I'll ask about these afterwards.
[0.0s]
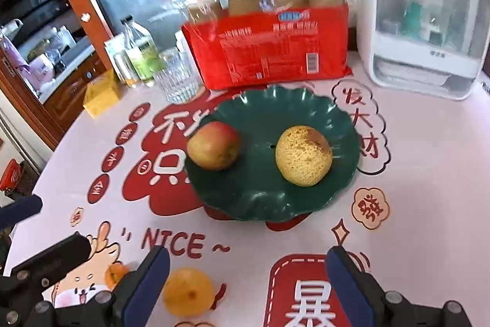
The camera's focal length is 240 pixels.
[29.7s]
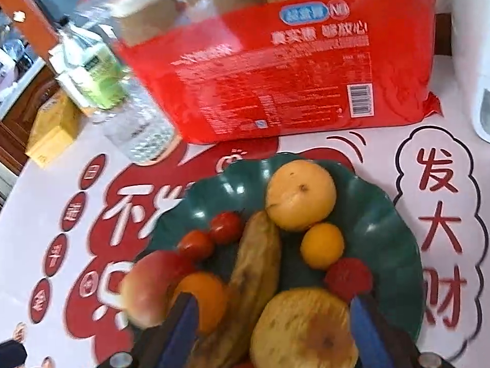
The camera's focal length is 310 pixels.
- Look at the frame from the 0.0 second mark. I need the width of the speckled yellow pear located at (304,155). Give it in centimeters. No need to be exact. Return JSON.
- {"value_cm": 7}
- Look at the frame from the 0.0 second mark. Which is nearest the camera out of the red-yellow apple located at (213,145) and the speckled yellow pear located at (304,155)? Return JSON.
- {"value": "speckled yellow pear"}
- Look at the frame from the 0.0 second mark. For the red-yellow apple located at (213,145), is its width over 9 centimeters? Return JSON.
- {"value": false}
